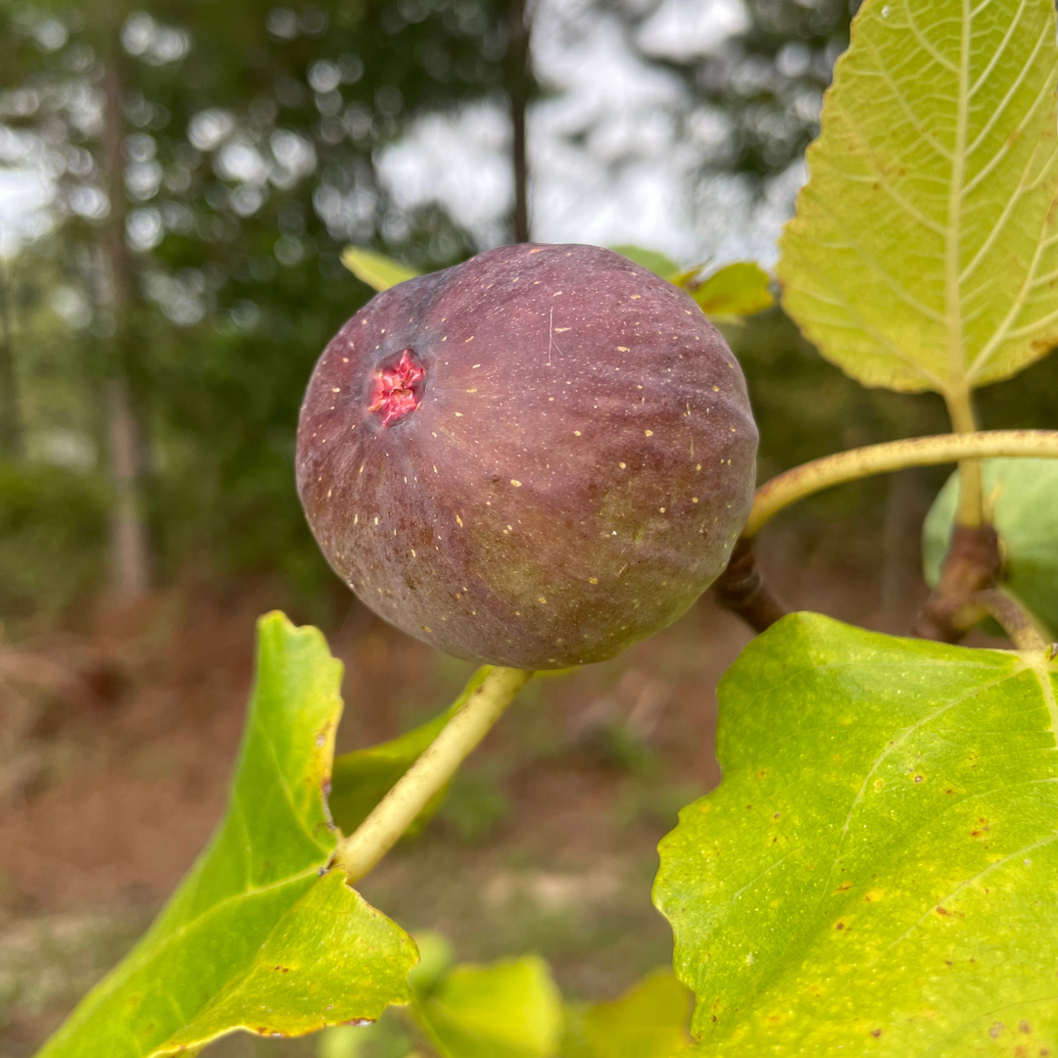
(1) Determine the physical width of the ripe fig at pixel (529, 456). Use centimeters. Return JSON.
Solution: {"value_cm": 4.5}
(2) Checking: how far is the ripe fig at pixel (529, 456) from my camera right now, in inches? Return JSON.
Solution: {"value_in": 4.9}
